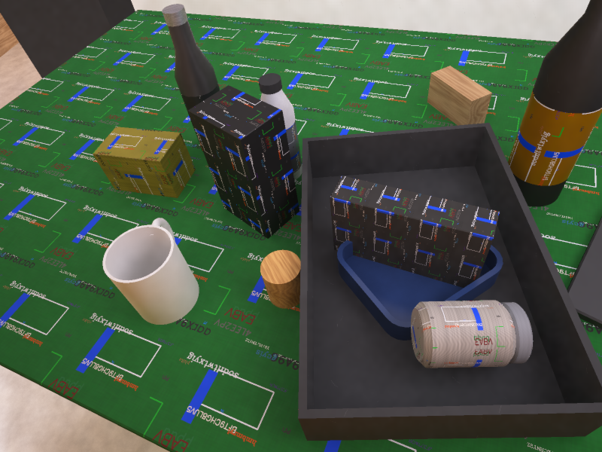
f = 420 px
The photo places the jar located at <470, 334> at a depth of three hundred seventy-eight millimetres.
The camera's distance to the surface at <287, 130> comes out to five hundred eighty-four millimetres.
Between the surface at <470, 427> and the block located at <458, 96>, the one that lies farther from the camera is the block located at <458, 96>.
